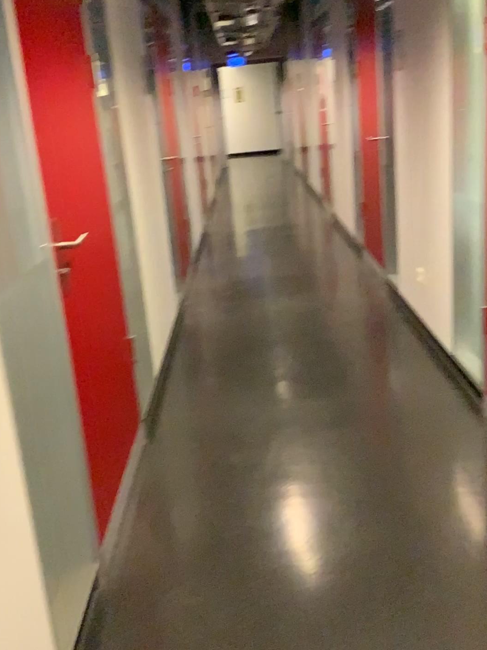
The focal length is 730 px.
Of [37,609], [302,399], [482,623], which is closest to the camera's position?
[37,609]

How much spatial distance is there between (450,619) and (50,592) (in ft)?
3.48

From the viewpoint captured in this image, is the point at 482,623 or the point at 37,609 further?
the point at 482,623

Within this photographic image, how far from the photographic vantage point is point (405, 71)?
4.22 m

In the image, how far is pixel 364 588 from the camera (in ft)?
7.09

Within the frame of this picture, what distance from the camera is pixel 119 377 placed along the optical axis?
109 inches

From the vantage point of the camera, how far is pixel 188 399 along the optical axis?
3637mm

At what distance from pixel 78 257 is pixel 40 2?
28.1 inches

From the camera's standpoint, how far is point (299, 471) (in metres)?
2.86

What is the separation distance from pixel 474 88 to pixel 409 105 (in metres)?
1.17

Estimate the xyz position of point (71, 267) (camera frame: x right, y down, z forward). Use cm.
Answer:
(-50, -17, 214)

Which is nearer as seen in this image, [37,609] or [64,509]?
[37,609]

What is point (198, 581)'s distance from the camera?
7.39 ft

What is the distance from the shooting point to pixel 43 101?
1994 millimetres

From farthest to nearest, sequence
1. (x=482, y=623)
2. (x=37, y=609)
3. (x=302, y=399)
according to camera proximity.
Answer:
1. (x=302, y=399)
2. (x=482, y=623)
3. (x=37, y=609)

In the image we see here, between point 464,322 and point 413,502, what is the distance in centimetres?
123

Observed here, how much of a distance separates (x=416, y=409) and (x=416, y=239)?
1.36m

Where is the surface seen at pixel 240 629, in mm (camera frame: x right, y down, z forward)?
(-8, 837, 2038)

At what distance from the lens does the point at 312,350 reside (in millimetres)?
4124

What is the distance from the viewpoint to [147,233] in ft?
12.8

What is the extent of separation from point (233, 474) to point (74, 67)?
1.60 meters

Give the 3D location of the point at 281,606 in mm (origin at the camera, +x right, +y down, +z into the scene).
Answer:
(110, 802, 2119)
